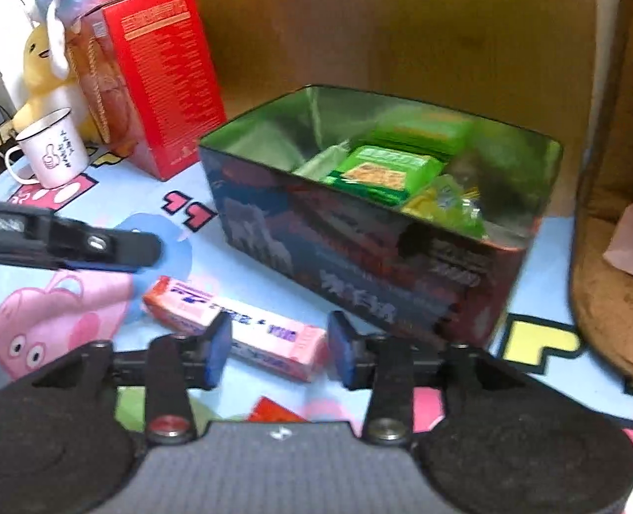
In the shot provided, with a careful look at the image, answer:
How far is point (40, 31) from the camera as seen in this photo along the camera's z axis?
33.5 centimetres

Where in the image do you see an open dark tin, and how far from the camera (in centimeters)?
[366, 256], 17.5 centimeters

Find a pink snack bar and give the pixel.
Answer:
(239,328)

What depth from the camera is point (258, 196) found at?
0.205 meters

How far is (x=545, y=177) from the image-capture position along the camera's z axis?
0.203 m

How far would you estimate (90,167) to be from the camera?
42.5 centimetres

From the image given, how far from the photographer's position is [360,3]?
247 mm

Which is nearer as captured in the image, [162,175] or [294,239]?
[294,239]

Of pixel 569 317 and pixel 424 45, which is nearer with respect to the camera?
pixel 569 317

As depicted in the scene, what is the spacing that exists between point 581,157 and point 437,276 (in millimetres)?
209

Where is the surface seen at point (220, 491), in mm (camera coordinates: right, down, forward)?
(-12, 33, 42)

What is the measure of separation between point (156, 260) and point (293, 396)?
10.0 cm

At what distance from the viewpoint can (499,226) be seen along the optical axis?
0.250m

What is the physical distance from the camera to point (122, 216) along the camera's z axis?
0.324 meters

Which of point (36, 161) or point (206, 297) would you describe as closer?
point (206, 297)

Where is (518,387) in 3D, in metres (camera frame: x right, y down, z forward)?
(0.044, 0.029, 0.068)

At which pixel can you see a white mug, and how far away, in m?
(52, 150), 0.369 m

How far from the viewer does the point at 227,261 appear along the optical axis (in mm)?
260

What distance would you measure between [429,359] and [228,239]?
0.202 meters

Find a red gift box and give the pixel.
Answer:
[158, 74]

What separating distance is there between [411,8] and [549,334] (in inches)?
9.72
